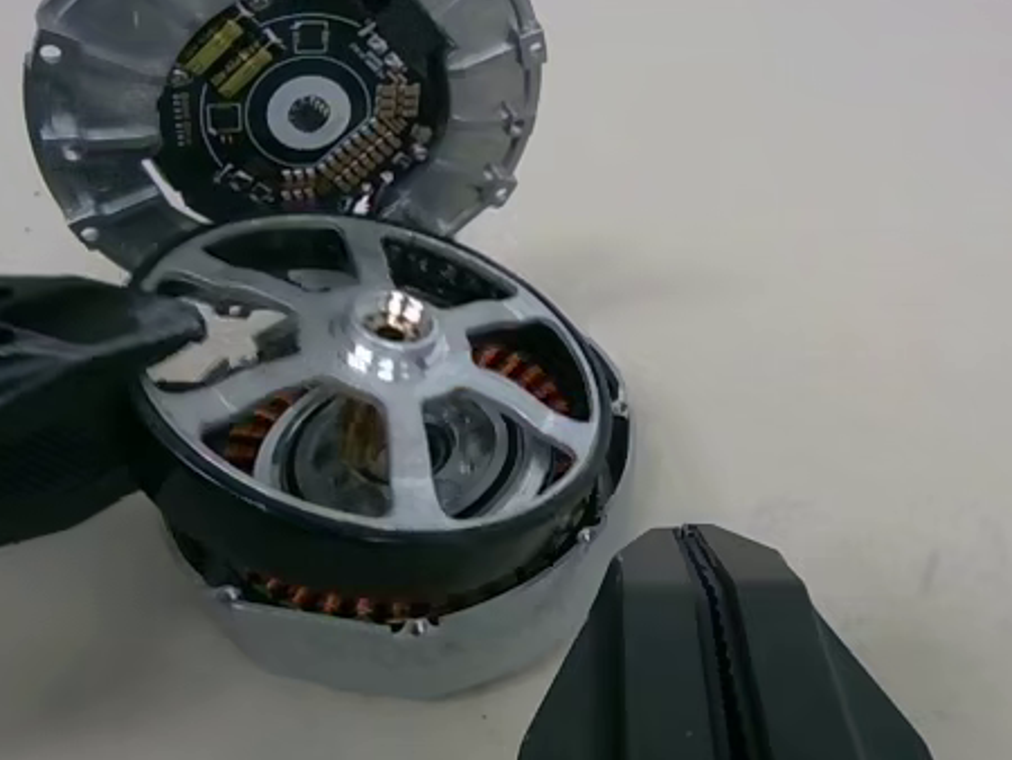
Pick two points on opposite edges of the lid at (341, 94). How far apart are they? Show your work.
True size ~ 9.0 cm
Opposite edges: (25, 94), (536, 94)
Size in the image = 536 - 25 = 511 px
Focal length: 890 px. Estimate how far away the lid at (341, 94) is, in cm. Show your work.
Depth = focal length * true size / size in the image = 890 * 9.0 / 511 = 15.7 cm
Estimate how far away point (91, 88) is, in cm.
13.8
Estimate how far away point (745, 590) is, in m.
0.073
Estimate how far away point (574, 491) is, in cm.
14.0
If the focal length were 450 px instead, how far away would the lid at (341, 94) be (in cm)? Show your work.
Depth = focal length * true size / size in the image = 450 * 9.0 / 511 = 7.9 cm
